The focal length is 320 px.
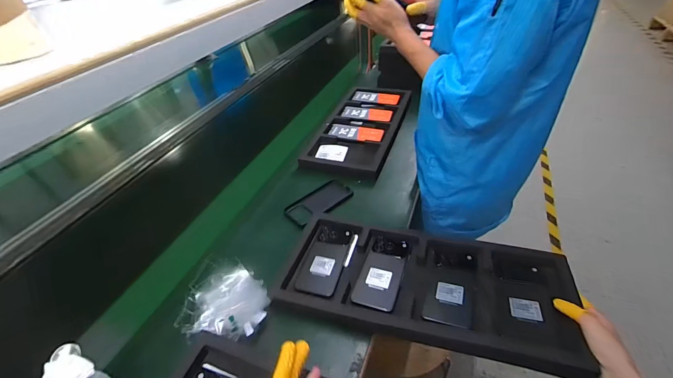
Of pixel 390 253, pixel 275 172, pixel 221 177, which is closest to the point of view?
pixel 390 253

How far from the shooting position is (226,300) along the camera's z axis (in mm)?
568

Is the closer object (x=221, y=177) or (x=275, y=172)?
(x=275, y=172)

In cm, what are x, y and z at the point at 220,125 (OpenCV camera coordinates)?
(-51.5, -28.1, 143.1)

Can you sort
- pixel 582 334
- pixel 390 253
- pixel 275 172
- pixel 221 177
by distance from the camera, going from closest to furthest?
pixel 582 334 → pixel 390 253 → pixel 275 172 → pixel 221 177

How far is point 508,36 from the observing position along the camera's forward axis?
45.3 cm

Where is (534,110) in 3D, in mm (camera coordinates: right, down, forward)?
(383, -152, 623)

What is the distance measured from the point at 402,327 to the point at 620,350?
0.272 metres

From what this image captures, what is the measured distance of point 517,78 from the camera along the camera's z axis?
19.91 inches

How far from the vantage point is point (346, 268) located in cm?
61.0

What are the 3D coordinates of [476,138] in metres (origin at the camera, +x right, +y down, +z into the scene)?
(0.269, -0.097, 0.620)

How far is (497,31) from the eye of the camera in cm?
45.5

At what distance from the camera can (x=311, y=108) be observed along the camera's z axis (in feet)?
4.070

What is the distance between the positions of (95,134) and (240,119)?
1.114 m

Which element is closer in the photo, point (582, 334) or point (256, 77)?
point (582, 334)

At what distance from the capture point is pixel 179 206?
1391 mm

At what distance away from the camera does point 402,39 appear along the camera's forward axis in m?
0.642

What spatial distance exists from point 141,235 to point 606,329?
4.934ft

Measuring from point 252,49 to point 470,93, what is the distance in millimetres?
2498

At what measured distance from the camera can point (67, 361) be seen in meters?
0.405

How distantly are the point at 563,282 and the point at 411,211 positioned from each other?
317mm

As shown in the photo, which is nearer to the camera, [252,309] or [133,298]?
[252,309]

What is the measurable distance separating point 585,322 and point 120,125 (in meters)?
2.232
